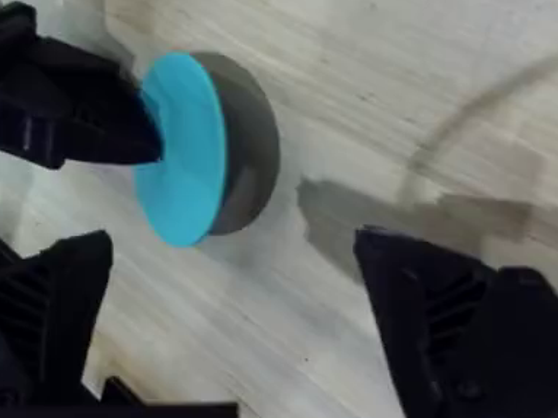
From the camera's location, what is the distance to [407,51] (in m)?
0.255

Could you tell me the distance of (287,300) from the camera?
0.323 meters

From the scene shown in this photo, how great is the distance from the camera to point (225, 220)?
33.5cm

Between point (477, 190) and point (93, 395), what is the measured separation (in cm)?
36.8

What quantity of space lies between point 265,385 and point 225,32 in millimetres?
222

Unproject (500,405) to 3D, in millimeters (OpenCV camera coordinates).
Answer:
(43, 39, 110)

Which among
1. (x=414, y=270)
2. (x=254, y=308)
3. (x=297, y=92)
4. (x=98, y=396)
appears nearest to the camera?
(x=414, y=270)

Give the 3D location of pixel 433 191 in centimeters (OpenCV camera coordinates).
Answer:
(7.3, -0.8, 26.3)

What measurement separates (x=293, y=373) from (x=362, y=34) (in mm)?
202

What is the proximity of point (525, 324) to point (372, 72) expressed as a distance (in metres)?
0.165

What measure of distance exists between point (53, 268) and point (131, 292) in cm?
25.5

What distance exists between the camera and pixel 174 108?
1.038 ft

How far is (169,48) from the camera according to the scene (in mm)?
328

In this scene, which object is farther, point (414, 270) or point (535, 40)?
point (535, 40)

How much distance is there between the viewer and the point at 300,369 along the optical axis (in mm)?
330

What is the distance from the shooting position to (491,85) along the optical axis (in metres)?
0.240

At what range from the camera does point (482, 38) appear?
0.238 meters

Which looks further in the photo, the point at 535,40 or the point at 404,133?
the point at 404,133

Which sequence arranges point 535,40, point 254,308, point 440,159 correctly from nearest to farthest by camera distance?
1. point 535,40
2. point 440,159
3. point 254,308

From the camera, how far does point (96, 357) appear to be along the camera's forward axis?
1.458ft

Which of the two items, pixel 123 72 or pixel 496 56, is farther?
pixel 123 72

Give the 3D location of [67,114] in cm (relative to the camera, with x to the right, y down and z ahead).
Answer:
(-11.5, -5.2, 28.0)

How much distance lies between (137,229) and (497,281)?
285 millimetres
